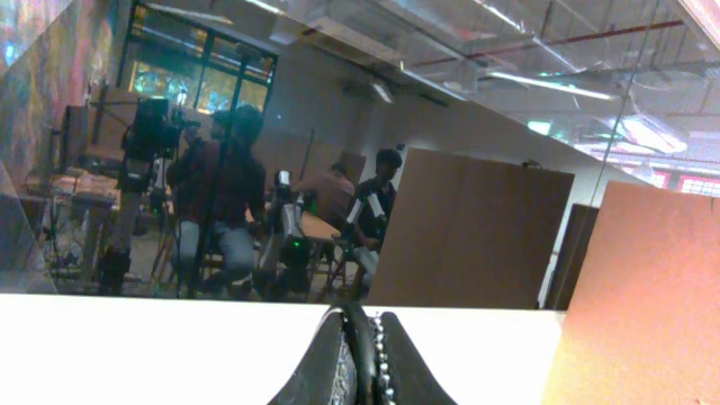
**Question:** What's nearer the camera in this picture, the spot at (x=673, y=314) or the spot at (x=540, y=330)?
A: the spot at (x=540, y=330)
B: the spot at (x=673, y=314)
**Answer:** B

